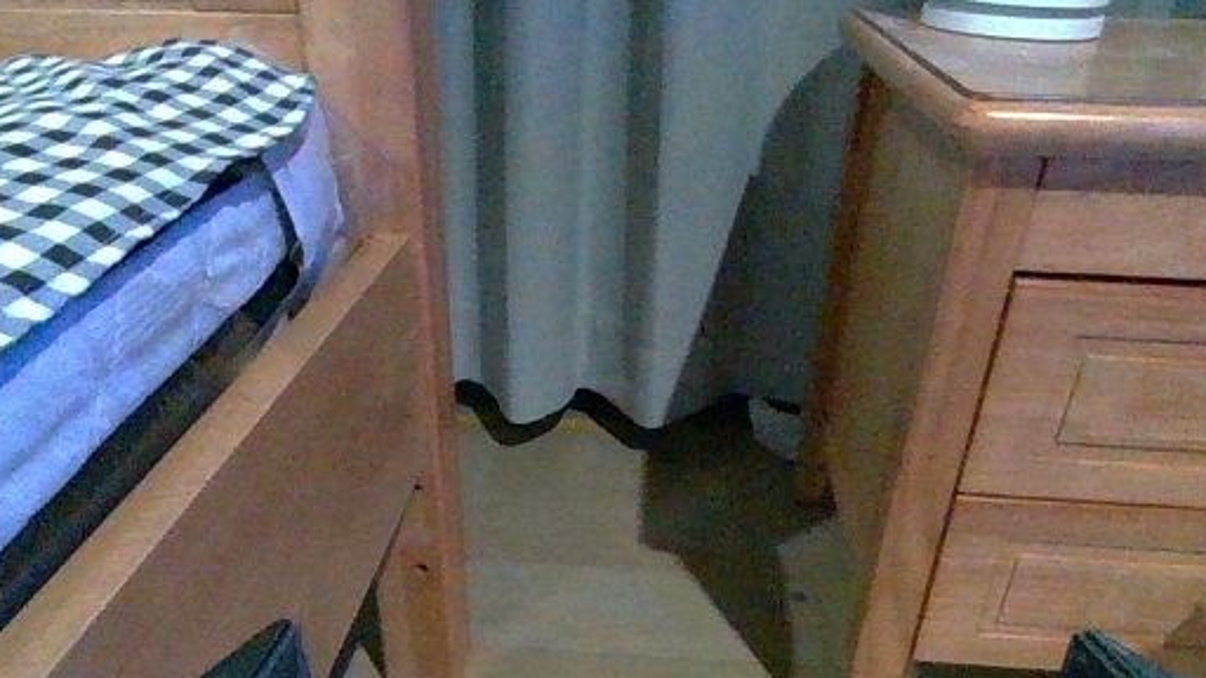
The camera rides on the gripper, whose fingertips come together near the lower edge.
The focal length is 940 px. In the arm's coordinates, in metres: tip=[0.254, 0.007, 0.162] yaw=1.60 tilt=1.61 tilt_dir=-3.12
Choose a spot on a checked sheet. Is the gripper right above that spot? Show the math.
Checked sheet: at (29, 196)
Going straight down, the gripper lands: below the picture
Error right in the picture ≈ -0.196 m
Error up in the picture ≈ 0.240 m
Picture right, in the arm's axes = (cos(yaw), sin(yaw)) = (cos(1.60), sin(1.60)) = (-0.029, 1.000)
Picture up, in the arm's axes = (-sin(yaw), cos(yaw)) = (-1.000, -0.029)
Move = error right × picture right + error up × picture up = -0.196 × (-0.029, 1.000) + 0.240 × (-1.000, -0.029) = (-0.234, -0.203) m
Target = tip + move = (0.254, 0.007) + (-0.234, -0.203) = (0.020, -0.196) m
Length of the move = √((-0.234)² + (-0.203)²) = 0.310 m
Lined up (within 0.02 m)? 0.310 ≥ 0.02, so no
